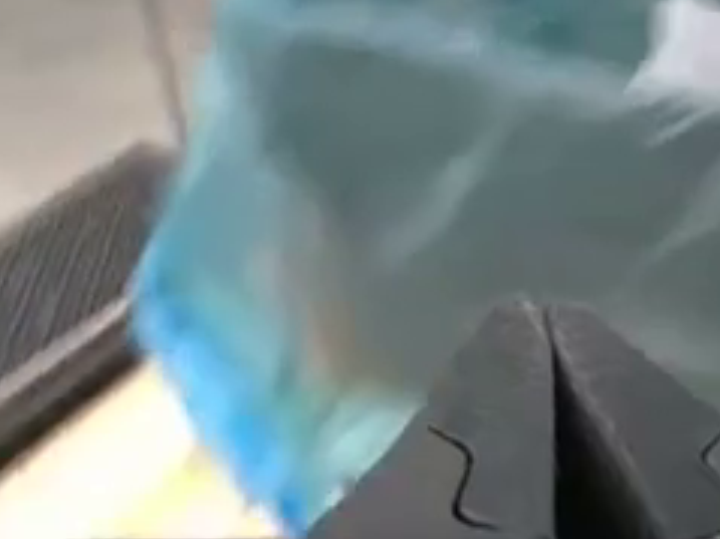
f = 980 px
**Question:** What depth would a depth sensor at the camera report for the spot at (649, 537), in centimeters? Leave out the unit.
**Answer:** 6.3

**Question:** Give me the range from the camera to the spot at (49, 130). Report lengths in centimeters. Leave out the unit.
**Answer:** 229.4

**Question:** How far is the spot at (73, 398) from me, looking through this camera, in centimeters? Leave out the unit.
**Answer:** 44.9

**Question:** Looking from the camera, how much further away is the spot at (64, 158) than the spot at (579, 323), in centimeters? Leave out the unit.
**Answer:** 209.5

**Question:** Estimate the camera's range to the spot at (146, 417). Report lengths in centimeters. Leave out the unit.
**Answer:** 44.2

**Question:** is the camera less than 500 cm away from the spot at (94, 109)
**Answer:** yes

**Question:** how far the spot at (49, 130) from the spot at (649, 537)
Report lengths in centimeters. Leave out the unit.
**Answer:** 236.9

**Question:** I'm wondering how far the spot at (64, 158) is from the spot at (94, 109). Report lengths in centimeters. Leave out the unit.
**Answer:** 23.1

